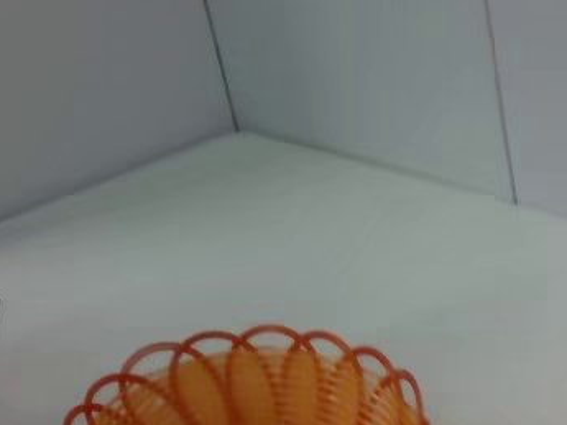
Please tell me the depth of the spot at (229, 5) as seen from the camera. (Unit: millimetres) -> About 896 millimetres
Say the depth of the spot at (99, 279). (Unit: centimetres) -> About 71.3 centimetres
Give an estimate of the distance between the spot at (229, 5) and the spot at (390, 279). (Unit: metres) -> About 0.384 metres
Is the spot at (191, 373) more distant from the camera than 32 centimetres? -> Yep
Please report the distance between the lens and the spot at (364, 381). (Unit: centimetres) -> About 43.3 centimetres
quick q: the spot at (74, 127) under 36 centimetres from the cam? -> Nope
